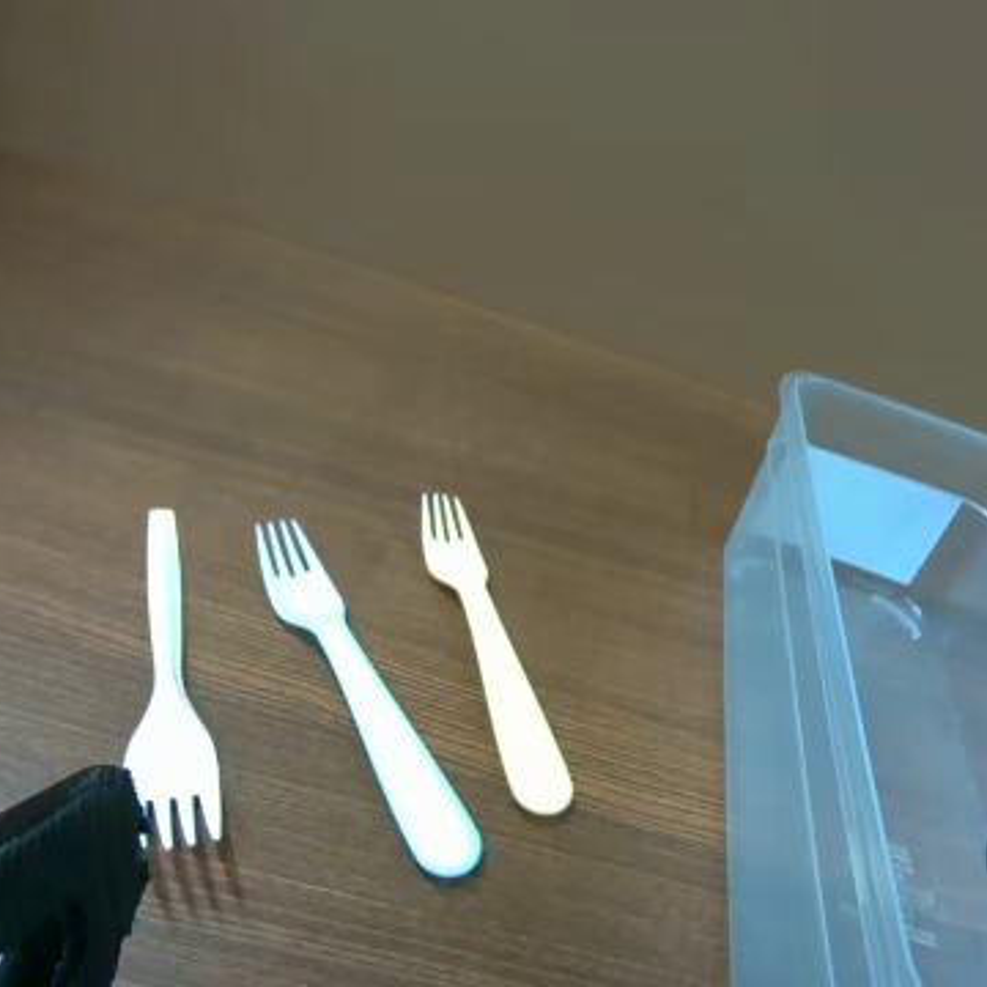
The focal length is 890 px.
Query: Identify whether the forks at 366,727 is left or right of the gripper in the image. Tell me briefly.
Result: Left.
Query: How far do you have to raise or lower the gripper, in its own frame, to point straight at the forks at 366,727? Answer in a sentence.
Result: Shift 0.127m down.
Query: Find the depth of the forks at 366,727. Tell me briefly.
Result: Maybe 0.296m.
